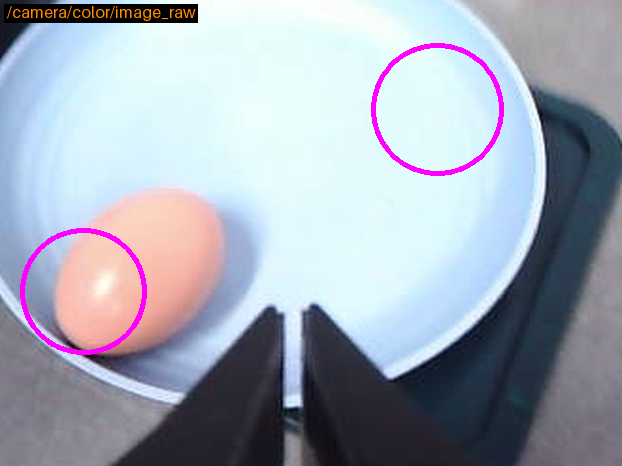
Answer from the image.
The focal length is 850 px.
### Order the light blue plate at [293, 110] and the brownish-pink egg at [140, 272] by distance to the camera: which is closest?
Pretty sure it's the brownish-pink egg.

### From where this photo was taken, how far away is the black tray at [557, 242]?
Roughly 29.9 cm from the viewpoint.

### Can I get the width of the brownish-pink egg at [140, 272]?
My estimate is 5.9 cm.

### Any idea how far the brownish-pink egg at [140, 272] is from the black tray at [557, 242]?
Estimated: 14.6 cm.

